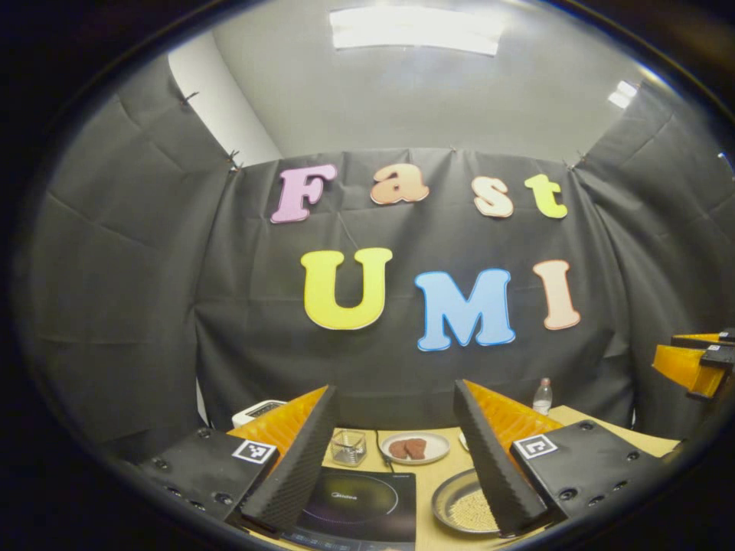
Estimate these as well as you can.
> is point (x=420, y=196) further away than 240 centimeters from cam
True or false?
false
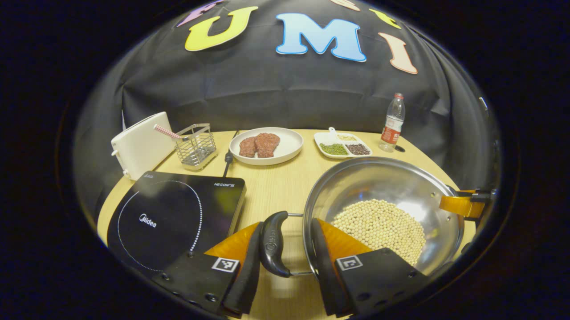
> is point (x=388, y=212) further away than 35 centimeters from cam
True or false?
false
